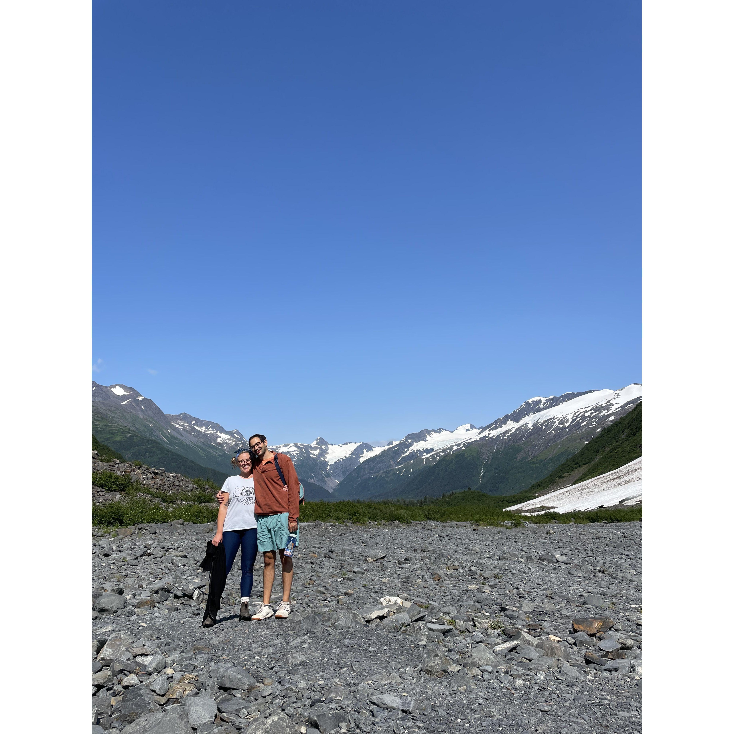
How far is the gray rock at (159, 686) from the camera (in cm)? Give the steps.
Edges: (162, 675), (162, 695)
Physical size ≈ 25.0 cm
Apparent size = 695 − 675 = 20 px
Focal length ≈ 490 px
Distance = focal length × physical size / apparent size = 490 × 25.0 / 20 = 612.5 cm
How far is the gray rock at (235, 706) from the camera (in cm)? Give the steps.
Edges: (217, 702), (248, 708)
Physical size ≈ 34.8 cm
Apparent size = √((248 − 217)² + (708 − 702)²) = 32 px
Distance = focal length × physical size / apparent size = 490 × 34.8 / 32 = 532.9 cm
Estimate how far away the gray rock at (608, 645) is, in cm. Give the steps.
Edges: (598, 647), (620, 643)
Physical size ≈ 33.4 cm
Apparent size = √((620 − 598)² + (647 − 643)²) = 22 px
Distance = focal length × physical size / apparent size = 490 × 33.4 / 22 = 743.9 cm
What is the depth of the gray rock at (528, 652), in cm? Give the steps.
Edges: (517, 647), (542, 655)
Physical size ≈ 37.8 cm
Apparent size = √((542 − 517)² + (655 − 647)²) = 26 px
Distance = focal length × physical size / apparent size = 490 × 37.8 / 26 = 712.4 cm
